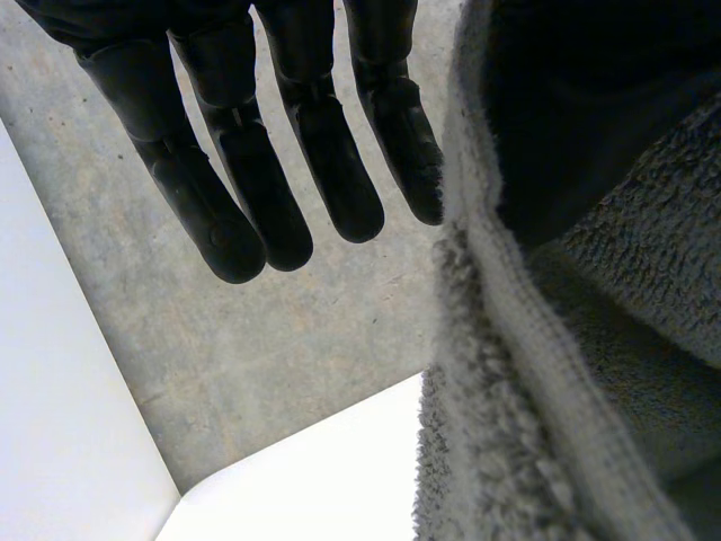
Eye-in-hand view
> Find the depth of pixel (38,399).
Roughly 45.7 centimeters.
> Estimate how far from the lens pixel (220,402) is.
Close to 64.1 centimeters.
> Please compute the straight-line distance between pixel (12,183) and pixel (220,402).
roughly 40.3 centimeters
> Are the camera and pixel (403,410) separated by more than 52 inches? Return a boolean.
False
